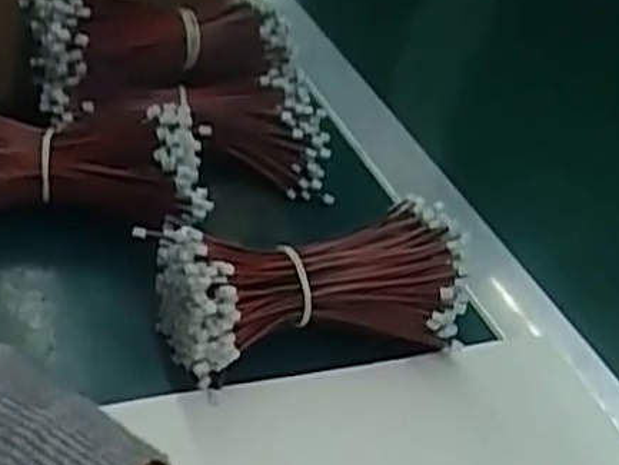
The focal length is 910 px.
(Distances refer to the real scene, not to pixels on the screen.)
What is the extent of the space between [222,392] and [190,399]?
0.013m

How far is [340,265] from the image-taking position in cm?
36.2

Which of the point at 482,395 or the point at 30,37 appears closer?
the point at 482,395

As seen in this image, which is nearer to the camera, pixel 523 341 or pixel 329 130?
pixel 523 341

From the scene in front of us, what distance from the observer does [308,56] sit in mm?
477

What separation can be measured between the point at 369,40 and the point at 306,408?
673mm

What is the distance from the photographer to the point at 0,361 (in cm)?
26.2

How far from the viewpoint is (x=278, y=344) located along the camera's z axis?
358 mm

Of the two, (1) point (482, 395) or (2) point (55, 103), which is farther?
(2) point (55, 103)

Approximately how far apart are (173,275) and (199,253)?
1.8cm

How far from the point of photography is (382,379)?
0.378m

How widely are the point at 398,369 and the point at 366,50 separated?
68.1cm

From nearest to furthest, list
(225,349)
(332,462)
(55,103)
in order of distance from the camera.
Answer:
(225,349) < (332,462) < (55,103)

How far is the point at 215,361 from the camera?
1.110 feet

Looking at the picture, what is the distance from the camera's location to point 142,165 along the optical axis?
38.6 centimetres

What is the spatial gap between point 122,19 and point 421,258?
17.1 cm

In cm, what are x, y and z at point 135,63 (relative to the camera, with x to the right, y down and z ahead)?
(-8.3, -8.1, 43.4)

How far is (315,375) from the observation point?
366mm

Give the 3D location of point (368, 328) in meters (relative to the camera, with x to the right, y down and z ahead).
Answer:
(0.024, 0.039, 0.371)

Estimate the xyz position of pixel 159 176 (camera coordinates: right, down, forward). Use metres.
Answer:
(-0.064, -0.024, 0.384)

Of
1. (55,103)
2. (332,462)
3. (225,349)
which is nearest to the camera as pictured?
(225,349)

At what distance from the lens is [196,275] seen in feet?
1.088

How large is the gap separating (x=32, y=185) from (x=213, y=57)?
0.115m
